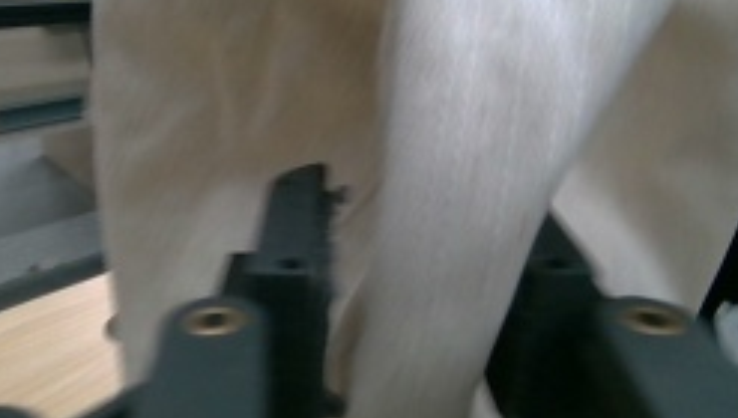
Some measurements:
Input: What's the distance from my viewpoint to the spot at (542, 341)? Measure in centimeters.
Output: Looks like 8.4 centimeters.
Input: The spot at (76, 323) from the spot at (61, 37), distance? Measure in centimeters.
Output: It comes to 109.6 centimeters.
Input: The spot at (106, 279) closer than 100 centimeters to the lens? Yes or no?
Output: yes
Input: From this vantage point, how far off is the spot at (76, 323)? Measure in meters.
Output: I'd say 0.529 meters.
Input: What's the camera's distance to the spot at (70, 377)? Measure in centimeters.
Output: Maybe 47.7 centimeters.
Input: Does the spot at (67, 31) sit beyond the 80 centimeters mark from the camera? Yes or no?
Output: yes
